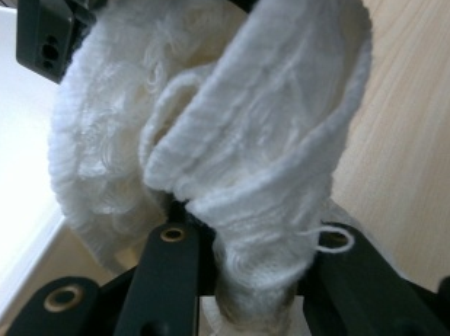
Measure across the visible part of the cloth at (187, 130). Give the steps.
Actual size ~ 6.2 cm
Edge pixels: (58, 95), (332, 171)
Size in pixels = sqrt((332 - 58)**2 + (171 - 95)**2) = 284 px
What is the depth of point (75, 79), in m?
0.07
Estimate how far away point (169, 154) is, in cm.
6.3
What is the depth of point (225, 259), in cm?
7.0
